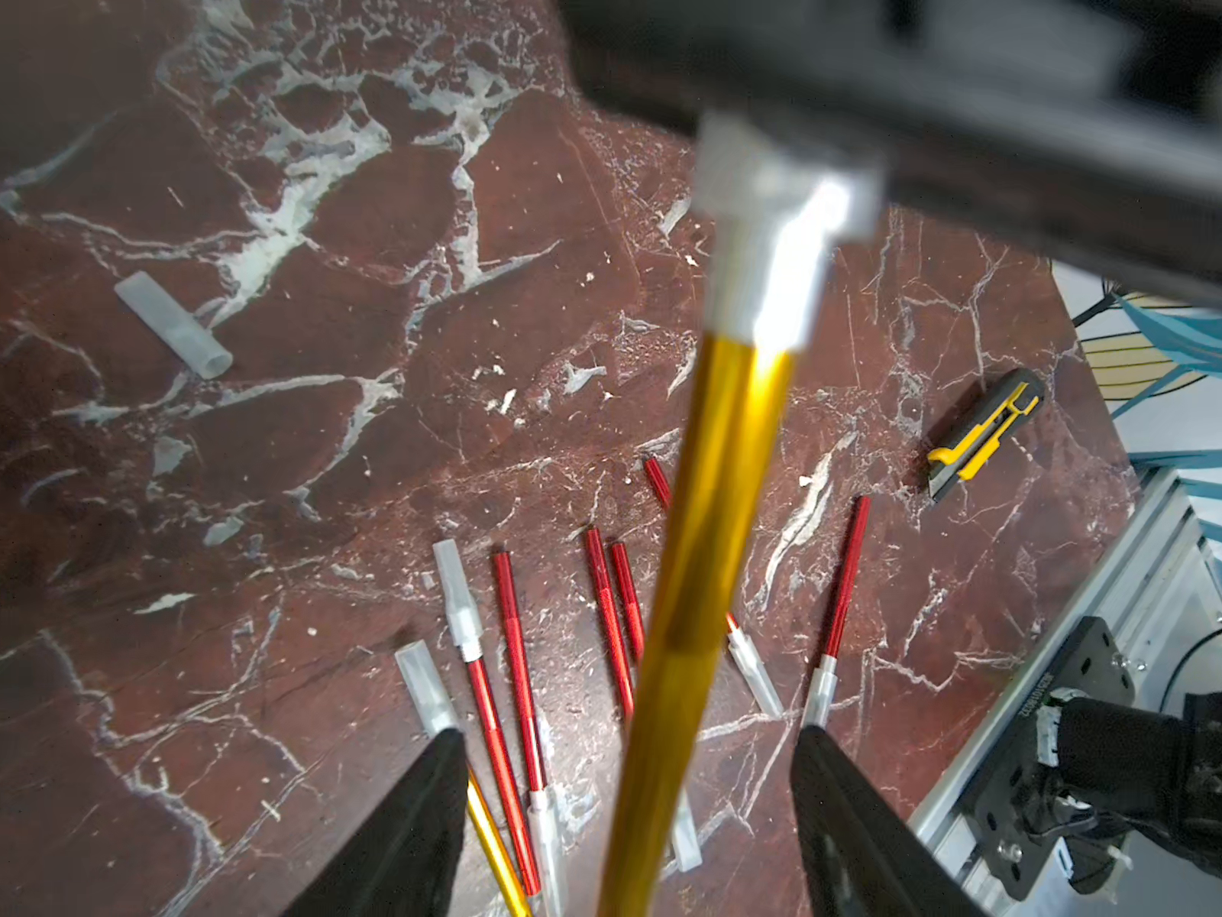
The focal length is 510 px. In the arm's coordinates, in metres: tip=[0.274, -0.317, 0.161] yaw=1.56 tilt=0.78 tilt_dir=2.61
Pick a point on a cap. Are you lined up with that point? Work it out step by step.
Cap: at (464, 622)
Where the gripper would land if it went straight down: (485, 644)
Error right in the picture ≈ -0.009 m
Error up in the picture ≈ 0.008 m
Picture right, in the arm's axes = (cos(yaw), sin(yaw)) = (cos(1.56), sin(1.56)) = (0.011, 1.000)
Picture up, in the arm's axes = (-sin(yaw), cos(yaw)) = (-1.000, 0.011)
Move = error right × picture right + error up × picture up = -0.009 × (0.011, 1.000) + 0.008 × (-1.000, 0.011) = (-0.008, -0.009) m
Goal = tip + move = (0.274, -0.317) + (-0.008, -0.009) = (0.266, -0.326) m
Length of the move = √((-0.008)² + (-0.009)²) = 0.012 m
Lined up (within 0.02 m)? 0.012 < 0.02, so yes
